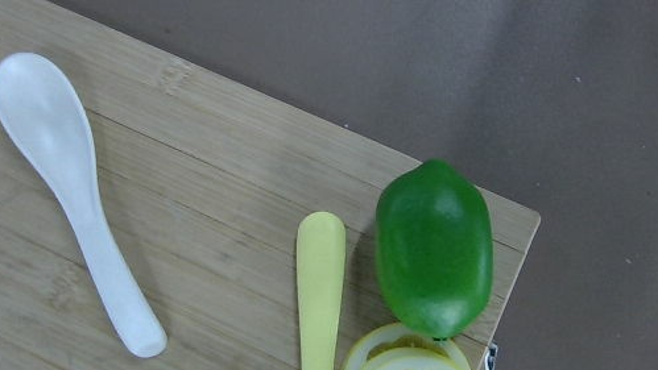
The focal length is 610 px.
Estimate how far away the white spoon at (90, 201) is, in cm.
27.5
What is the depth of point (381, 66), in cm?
30.9
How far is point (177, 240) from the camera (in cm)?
28.2
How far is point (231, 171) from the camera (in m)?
0.286
